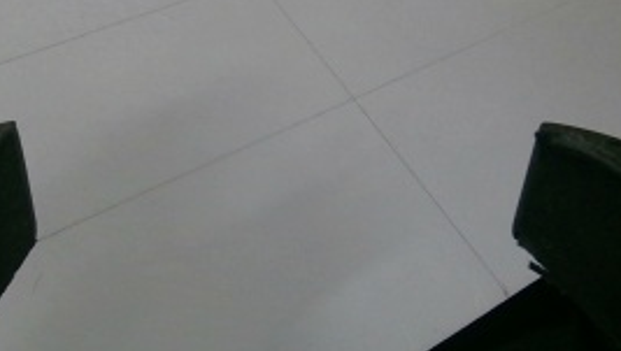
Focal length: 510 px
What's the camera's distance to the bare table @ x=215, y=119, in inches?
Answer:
8.9 inches.
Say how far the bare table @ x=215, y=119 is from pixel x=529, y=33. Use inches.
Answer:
6.9 inches.
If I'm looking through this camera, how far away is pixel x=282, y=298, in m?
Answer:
0.192 metres.
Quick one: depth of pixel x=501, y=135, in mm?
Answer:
249 millimetres.
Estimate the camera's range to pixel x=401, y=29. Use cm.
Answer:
27.3 centimetres.
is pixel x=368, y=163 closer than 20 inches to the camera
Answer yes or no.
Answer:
Yes.
